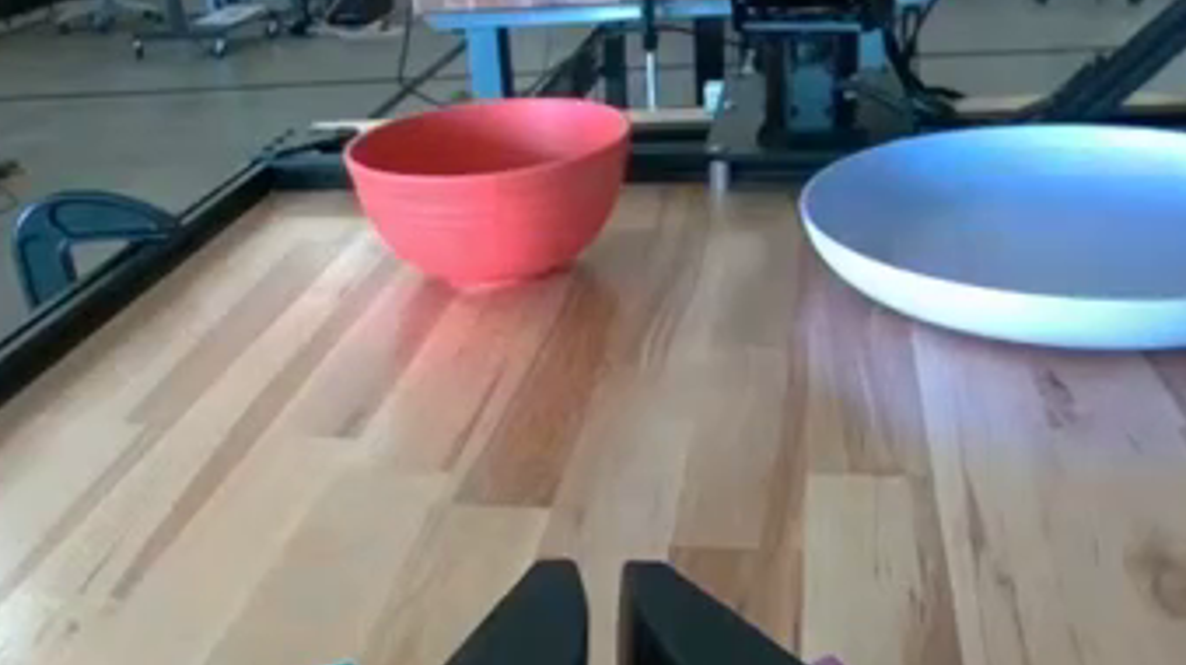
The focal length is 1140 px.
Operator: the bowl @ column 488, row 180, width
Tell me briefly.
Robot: Somewhere near 12.8 cm.
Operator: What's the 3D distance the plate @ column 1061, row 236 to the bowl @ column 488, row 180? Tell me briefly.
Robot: Roughly 29.4 cm in a straight line.
